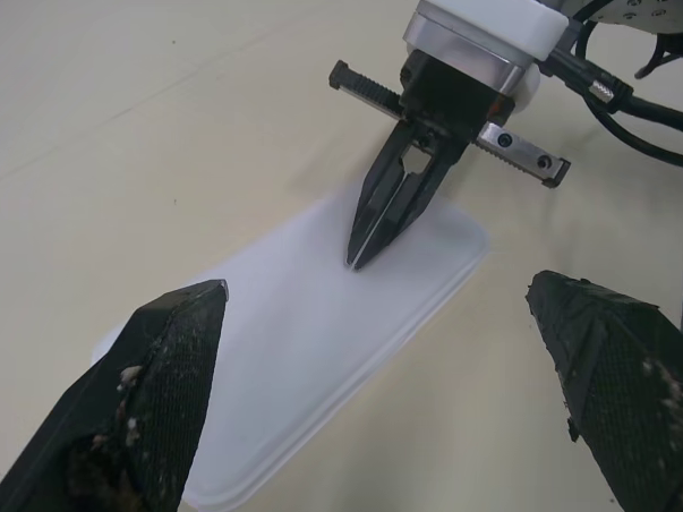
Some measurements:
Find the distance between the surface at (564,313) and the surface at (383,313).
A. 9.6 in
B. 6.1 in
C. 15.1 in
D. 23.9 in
B.
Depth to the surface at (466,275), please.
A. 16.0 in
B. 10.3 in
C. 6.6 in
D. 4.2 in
B.
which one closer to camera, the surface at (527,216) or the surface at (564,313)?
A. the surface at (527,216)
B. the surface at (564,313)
B.
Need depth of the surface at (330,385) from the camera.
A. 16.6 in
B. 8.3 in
B.
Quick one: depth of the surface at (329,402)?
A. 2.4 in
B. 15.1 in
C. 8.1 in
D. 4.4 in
C.
